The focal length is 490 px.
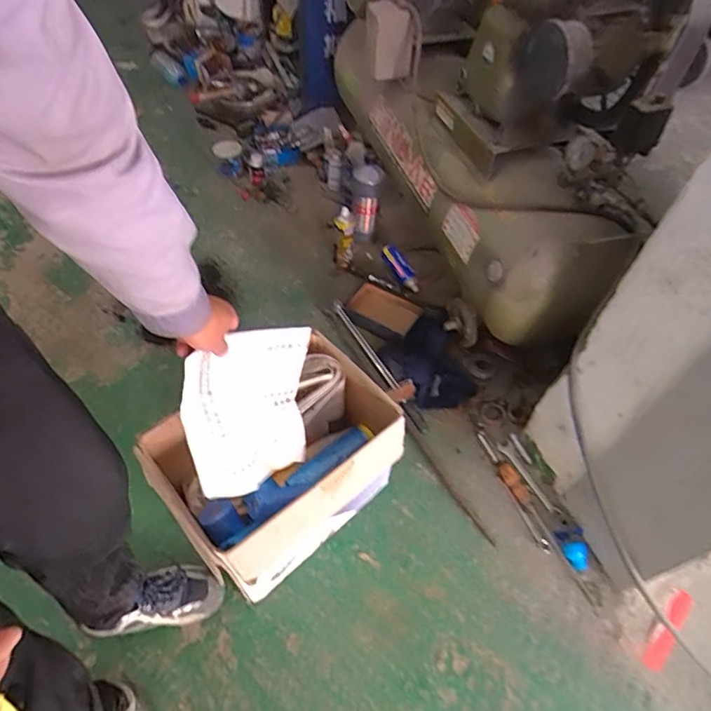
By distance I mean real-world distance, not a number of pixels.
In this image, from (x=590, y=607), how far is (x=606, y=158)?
94.9 cm

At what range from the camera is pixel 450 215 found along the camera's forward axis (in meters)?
1.230

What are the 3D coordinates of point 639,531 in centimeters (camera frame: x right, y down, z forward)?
(54.6, 33.9, 94.2)

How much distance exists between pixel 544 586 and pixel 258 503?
0.649m

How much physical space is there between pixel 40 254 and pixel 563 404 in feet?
5.301

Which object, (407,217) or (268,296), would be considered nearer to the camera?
(268,296)

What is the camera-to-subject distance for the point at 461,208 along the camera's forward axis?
119.9 centimetres

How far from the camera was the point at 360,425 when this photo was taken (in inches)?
42.35

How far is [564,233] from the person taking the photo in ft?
3.368

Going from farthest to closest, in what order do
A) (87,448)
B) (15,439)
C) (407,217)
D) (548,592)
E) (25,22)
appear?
(407,217) → (548,592) → (87,448) → (15,439) → (25,22)

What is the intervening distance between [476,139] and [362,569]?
3.373 feet

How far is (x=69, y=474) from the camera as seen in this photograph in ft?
2.011

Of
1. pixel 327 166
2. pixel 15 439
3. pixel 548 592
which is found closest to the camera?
pixel 15 439

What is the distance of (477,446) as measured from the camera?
1247mm

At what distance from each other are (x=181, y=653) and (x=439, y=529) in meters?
0.585

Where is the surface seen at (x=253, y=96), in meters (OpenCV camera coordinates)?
(-0.457, -1.160, 2.194)

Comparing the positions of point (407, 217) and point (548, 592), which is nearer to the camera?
point (548, 592)

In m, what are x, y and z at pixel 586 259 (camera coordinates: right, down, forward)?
(0.504, -0.209, 1.069)

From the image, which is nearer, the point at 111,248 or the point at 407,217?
the point at 111,248

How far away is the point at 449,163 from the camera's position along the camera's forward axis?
4.297 feet

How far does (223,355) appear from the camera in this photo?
718 mm

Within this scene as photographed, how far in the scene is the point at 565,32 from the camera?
0.814 metres

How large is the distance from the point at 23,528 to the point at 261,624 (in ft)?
1.784
